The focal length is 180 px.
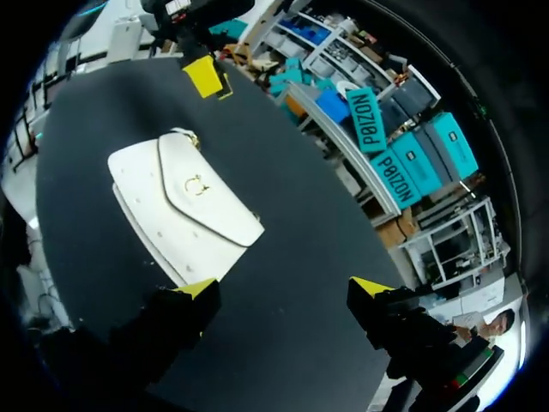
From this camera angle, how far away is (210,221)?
0.631 feet

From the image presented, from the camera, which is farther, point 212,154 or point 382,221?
point 382,221

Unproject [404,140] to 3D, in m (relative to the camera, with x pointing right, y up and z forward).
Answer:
(0.627, 0.382, 0.743)

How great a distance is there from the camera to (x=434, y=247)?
224.3 centimetres

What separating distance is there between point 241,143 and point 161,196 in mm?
241

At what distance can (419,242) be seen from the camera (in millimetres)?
2588

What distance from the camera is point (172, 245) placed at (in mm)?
155

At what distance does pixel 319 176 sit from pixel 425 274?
12.395 ft

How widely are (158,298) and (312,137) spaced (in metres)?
1.498

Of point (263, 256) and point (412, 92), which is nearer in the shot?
point (263, 256)

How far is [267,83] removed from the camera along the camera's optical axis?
2039 mm

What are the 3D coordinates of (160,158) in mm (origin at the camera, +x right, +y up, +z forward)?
(-153, 68, 180)

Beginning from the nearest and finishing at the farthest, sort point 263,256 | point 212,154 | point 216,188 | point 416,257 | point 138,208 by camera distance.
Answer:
1. point 138,208
2. point 216,188
3. point 263,256
4. point 212,154
5. point 416,257

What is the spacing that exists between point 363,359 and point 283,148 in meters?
0.552

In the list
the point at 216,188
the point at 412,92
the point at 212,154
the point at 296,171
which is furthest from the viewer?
the point at 412,92

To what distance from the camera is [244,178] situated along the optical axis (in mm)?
326

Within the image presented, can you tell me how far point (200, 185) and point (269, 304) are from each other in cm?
19.1

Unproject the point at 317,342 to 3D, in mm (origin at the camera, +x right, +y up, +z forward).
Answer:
(58, -222, 252)

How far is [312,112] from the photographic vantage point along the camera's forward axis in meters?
0.904

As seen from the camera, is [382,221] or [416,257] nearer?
[382,221]

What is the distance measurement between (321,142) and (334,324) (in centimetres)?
140.6

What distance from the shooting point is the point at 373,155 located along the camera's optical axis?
906mm

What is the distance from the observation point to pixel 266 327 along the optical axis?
224 millimetres
